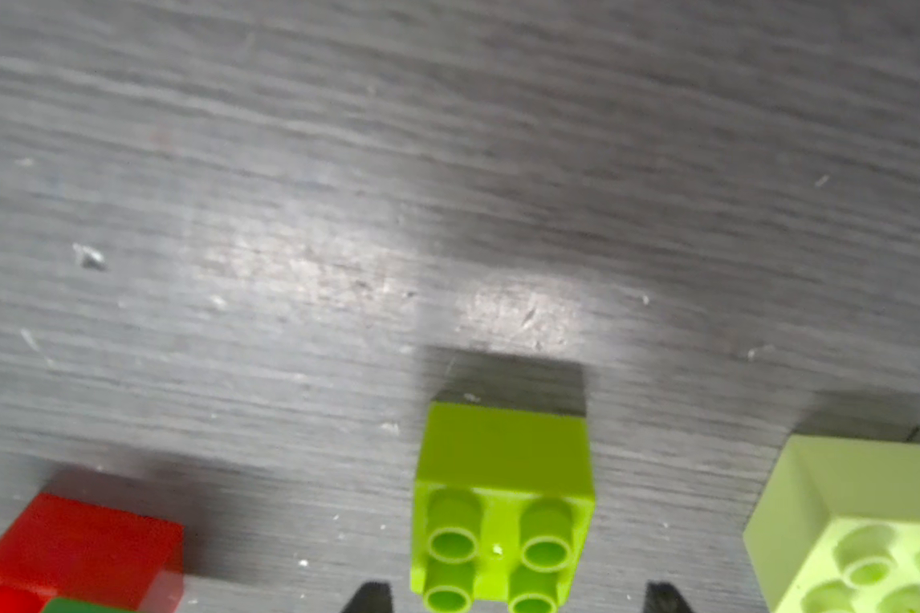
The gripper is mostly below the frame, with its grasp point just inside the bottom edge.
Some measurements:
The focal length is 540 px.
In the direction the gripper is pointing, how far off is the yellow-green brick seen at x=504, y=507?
Looks like 0.7 cm.
